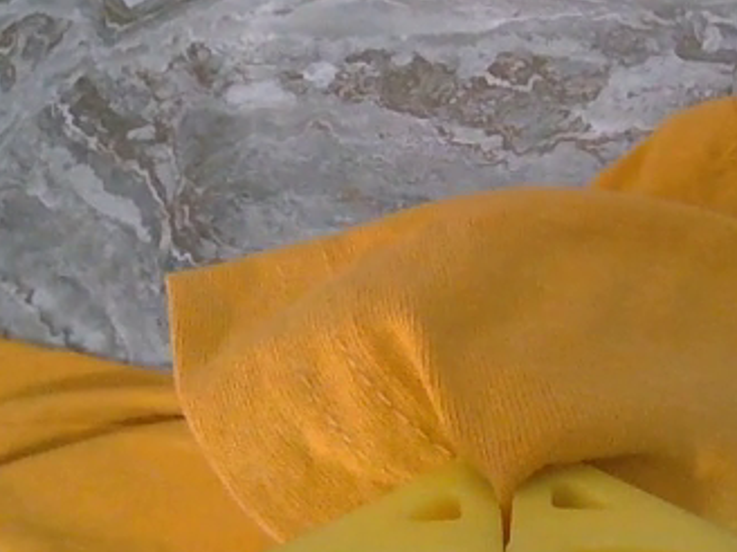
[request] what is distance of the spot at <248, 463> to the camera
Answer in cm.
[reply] around 10.8 centimetres
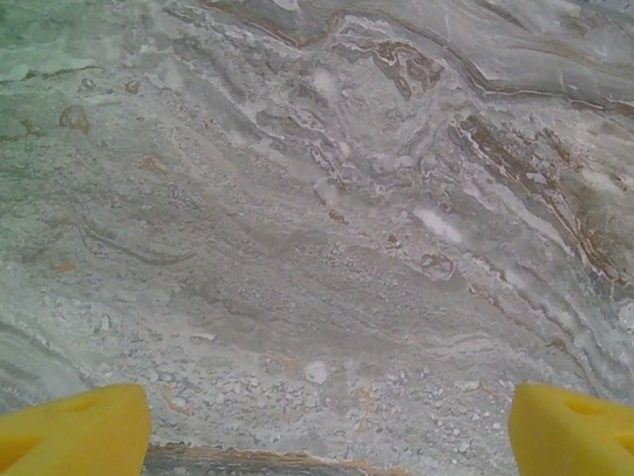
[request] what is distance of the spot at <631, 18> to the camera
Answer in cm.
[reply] around 46.5 centimetres
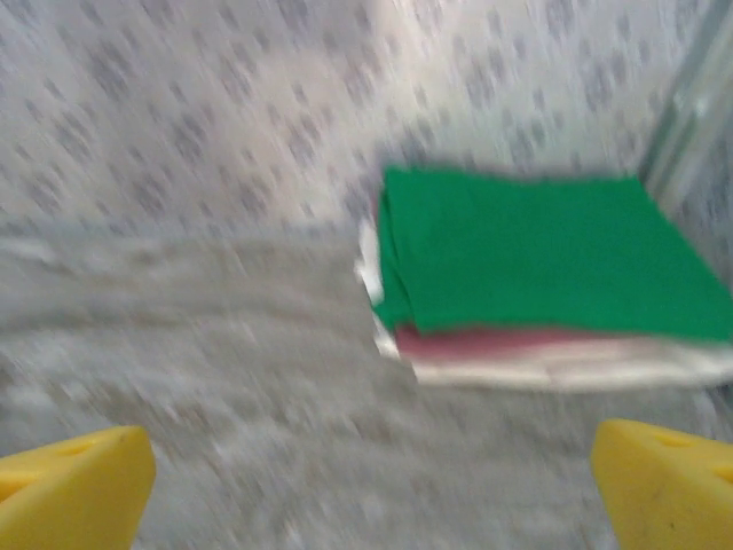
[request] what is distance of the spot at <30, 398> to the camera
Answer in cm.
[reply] around 32.9 centimetres
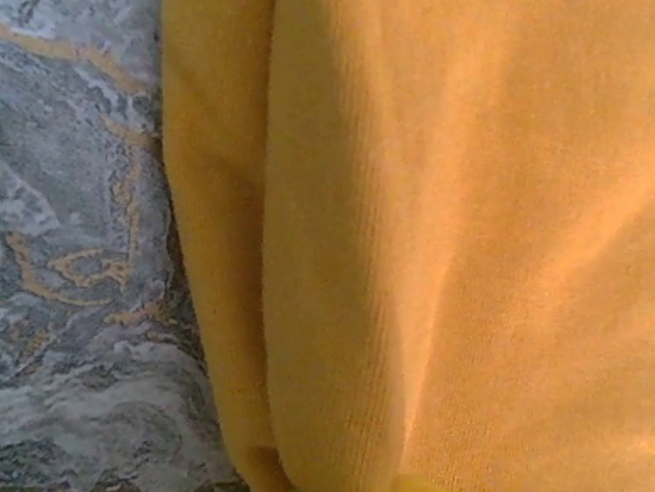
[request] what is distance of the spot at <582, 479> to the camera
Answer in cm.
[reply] around 11.7 centimetres
